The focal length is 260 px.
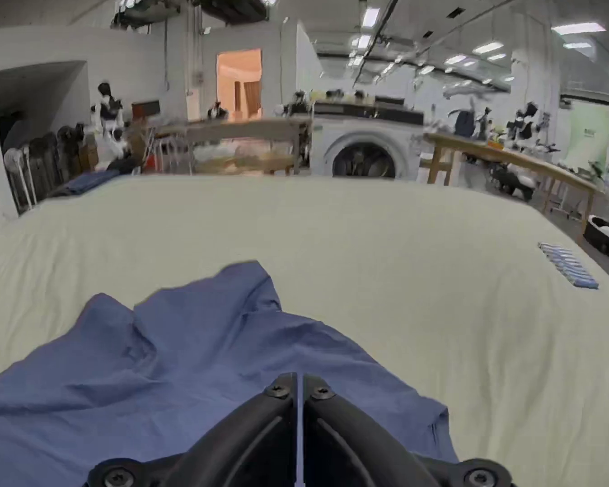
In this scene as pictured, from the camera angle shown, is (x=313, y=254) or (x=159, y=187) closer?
(x=313, y=254)

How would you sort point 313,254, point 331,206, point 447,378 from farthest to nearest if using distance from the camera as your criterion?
point 331,206
point 313,254
point 447,378

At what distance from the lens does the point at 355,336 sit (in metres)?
0.250

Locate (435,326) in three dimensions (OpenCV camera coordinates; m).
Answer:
(0.151, 0.092, 0.259)

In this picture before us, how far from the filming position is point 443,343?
23.9 centimetres

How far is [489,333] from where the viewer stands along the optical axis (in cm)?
24.6

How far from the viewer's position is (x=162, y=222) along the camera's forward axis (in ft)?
1.415

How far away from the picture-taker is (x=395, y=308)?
0.282m

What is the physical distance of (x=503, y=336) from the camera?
24.0cm

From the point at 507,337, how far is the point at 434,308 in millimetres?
108

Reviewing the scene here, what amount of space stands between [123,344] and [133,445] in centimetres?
11.4

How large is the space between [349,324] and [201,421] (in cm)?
17.5

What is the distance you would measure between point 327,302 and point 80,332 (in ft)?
0.997

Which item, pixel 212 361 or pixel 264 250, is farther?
pixel 264 250

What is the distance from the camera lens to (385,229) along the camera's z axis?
1.415 ft

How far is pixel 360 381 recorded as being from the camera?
8.01 inches

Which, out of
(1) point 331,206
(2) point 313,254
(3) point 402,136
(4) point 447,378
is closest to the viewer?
(4) point 447,378

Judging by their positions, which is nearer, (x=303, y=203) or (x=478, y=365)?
(x=478, y=365)

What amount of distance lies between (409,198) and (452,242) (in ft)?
0.594

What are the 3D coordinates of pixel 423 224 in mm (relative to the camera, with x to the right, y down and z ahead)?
(226, -38, 455)

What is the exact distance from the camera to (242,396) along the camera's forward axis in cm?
19.1

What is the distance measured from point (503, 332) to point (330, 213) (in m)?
0.343

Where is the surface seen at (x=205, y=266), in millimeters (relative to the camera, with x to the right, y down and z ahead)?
(-134, 30, 331)
